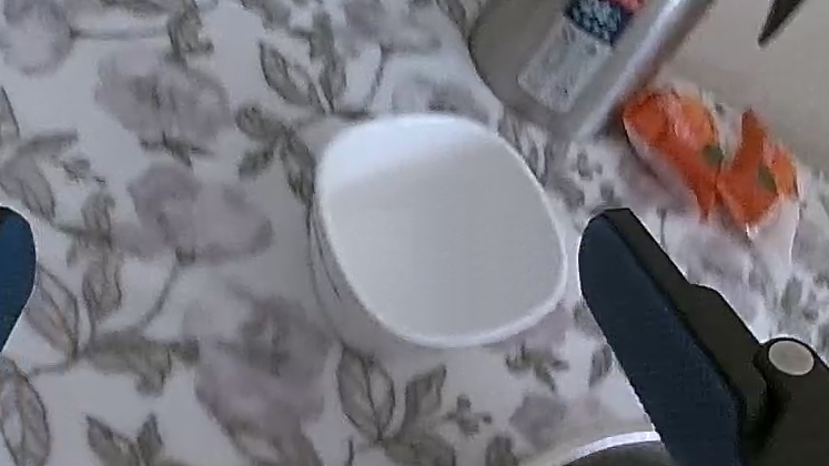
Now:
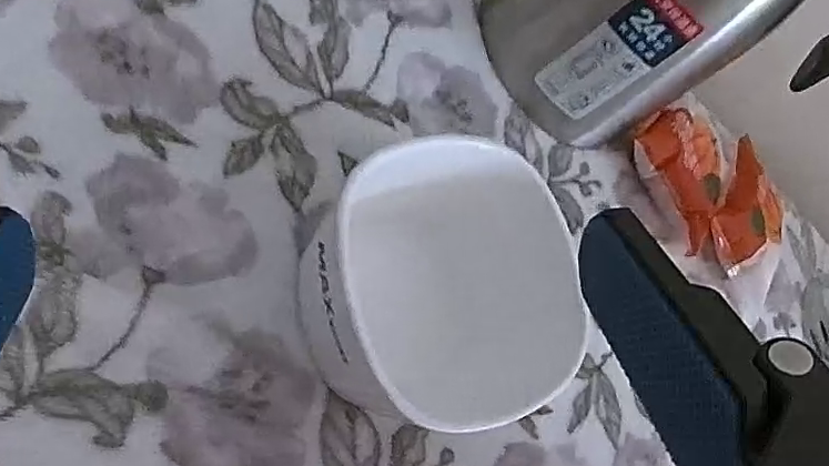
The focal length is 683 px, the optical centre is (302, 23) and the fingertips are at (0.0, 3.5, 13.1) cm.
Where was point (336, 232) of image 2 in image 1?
[318, 204]
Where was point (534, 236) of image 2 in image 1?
[501, 192]
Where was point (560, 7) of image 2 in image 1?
[531, 16]
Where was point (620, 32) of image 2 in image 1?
[576, 20]
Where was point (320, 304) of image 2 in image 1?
[323, 270]
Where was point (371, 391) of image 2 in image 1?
[369, 328]
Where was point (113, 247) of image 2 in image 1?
[151, 234]
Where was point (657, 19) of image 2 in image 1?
out of view
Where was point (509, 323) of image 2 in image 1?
[484, 260]
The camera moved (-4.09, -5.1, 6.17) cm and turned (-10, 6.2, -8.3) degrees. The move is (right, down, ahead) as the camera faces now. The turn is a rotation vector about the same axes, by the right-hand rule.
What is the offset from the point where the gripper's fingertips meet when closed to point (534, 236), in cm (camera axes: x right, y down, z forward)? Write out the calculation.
In image 1: (501, 192)
Lens distortion: large, but it has little effect on this depth
Corrected for the turn = (501, 192) rotated by (10, -6.2, 8.3) degrees = (402, 88)
Shift in y = 88 − 236 = -148 px
Pixels from centre = 88 − 23 = 65 px
Depth = (focal length × move down − pixels from centre × move ahead) ÷ shift = (683 × (-5.1) − 65 × 6.17) ÷ (-148) = (-3483.3 − 401.05) ÷ (-148) = -3884.35 ÷ (-148) = 26.2 cm
Right of the camera ≈ 9.6 cm
Down from the camera ≈ 8.8 cm
Offset = (right, down, depth) − fingertips = (9.6, 8.8, 26.2) − (0.0, 3.5, 13.1) = (9.6, 5.3, 13.1) cm
Between the fingers? no
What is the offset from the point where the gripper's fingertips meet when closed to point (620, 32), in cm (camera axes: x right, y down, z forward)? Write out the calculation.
In image 1: (576, 20)
Lens distortion: too large to triangulate
Depth ≈ 31.5 cm
Right of the camera ≈ 15.9 cm
Down from the camera ≈ 0.5 cm
Offset = (right, down, depth) − fingertips = (15.9, 0.5, 31.5) − (0.0, 3.5, 13.1) = (15.9, -3.0, 18.4) cm
Between the fingers? no
